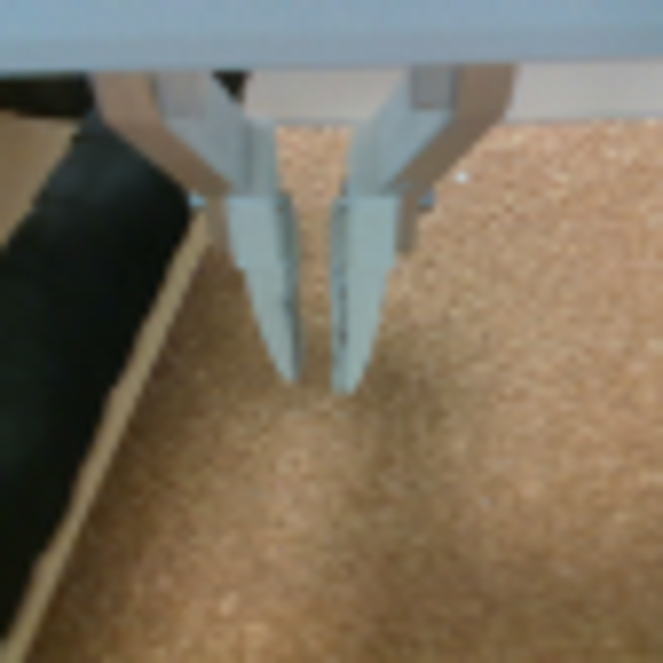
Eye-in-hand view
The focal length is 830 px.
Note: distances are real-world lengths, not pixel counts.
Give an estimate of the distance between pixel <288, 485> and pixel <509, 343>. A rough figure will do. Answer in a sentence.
A string stretched from pixel <288, 485> to pixel <509, 343> would measure 10cm.
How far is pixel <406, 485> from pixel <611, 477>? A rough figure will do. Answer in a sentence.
The 3D distance between pixel <406, 485> and pixel <611, 477> comes to 7cm.
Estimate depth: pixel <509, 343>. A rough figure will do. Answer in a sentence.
Relative to the camera, pixel <509, 343> sits at a depth of 32cm.
